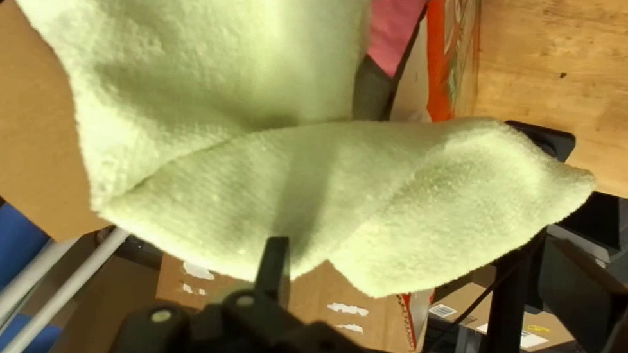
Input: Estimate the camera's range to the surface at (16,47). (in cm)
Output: 33.6 cm
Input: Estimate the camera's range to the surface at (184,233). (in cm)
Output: 14.5 cm
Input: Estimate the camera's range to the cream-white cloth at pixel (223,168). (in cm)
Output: 15.0 cm
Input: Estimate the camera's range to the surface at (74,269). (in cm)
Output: 117.8 cm
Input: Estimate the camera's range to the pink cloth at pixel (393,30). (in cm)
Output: 20.6 cm
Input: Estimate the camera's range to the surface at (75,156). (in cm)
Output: 40.7 cm
